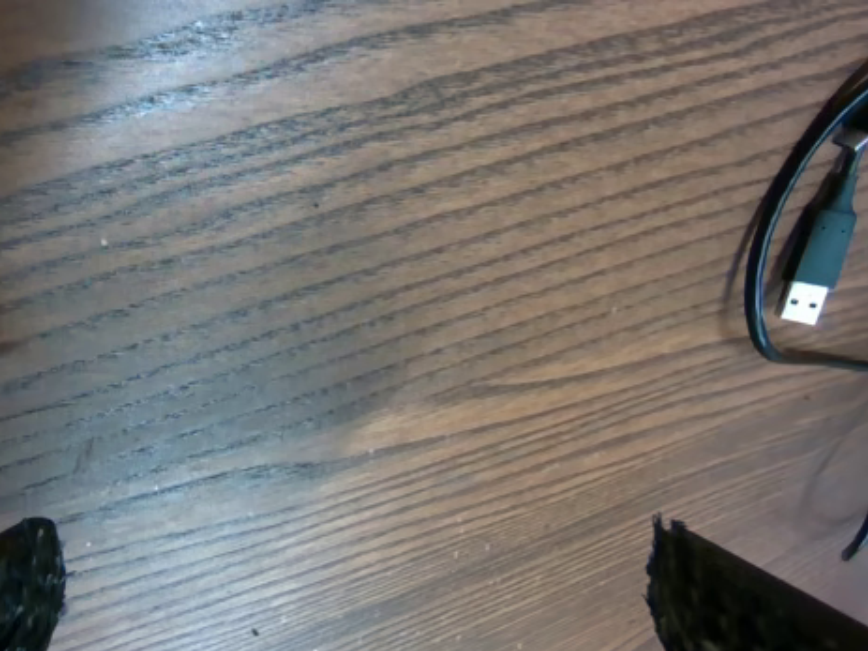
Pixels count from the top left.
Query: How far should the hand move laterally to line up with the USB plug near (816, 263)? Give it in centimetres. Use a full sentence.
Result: The sideways correction needed to align the end effector with the USB plug near (816, 263) is 15.1 cm to the right.
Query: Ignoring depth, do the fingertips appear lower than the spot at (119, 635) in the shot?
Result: No.
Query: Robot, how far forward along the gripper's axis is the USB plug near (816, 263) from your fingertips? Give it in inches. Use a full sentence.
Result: Moving straight along its axis, the tool tip reaches the level of the USB plug near (816, 263) after 4.7 in.
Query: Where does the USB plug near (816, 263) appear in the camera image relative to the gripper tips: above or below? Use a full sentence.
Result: The USB plug near (816, 263) appears above the gripper tips in the camera image.
